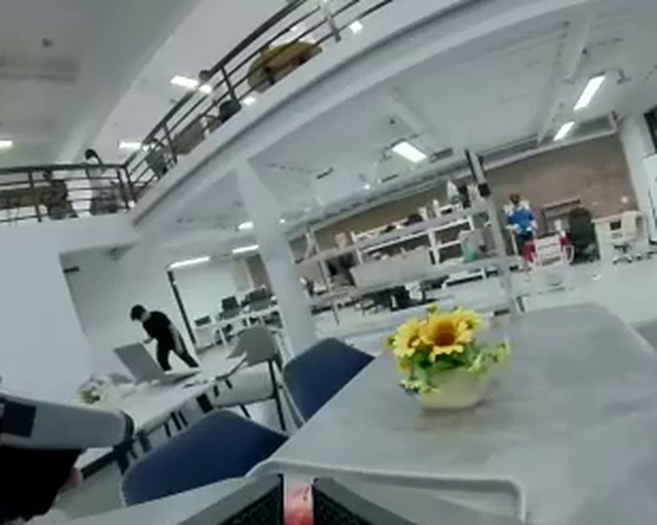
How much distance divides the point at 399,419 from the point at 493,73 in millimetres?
3663

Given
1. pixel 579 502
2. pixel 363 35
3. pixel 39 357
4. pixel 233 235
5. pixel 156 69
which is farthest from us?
pixel 233 235

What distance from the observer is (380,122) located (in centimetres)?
360.4

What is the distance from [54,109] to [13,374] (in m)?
4.045

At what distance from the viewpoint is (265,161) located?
138.28 inches

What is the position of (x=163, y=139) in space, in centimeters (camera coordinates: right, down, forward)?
(-222.5, -176.7, 411.5)

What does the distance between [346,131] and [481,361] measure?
3489mm

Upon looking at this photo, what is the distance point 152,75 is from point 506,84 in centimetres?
443.1

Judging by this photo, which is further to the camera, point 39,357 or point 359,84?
point 359,84

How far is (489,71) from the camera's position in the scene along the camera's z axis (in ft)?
9.622

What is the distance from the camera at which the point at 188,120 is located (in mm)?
4036

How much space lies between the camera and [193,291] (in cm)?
529.3

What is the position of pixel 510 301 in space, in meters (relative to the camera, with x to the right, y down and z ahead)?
(1.482, 0.278, 2.462)

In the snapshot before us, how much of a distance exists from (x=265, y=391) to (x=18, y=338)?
2030mm

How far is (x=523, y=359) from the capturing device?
621 mm

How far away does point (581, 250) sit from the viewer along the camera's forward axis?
474.8 cm

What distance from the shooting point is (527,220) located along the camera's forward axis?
457.7 cm

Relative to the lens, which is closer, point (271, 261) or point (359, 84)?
point (359, 84)

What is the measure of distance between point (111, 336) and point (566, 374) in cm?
530.8

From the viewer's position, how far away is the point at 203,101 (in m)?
3.658

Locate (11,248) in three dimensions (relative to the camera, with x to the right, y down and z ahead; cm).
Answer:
(-259.0, -23.7, 199.7)

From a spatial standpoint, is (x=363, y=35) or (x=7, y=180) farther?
(x=7, y=180)

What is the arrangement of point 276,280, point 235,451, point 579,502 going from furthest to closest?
point 276,280 → point 235,451 → point 579,502
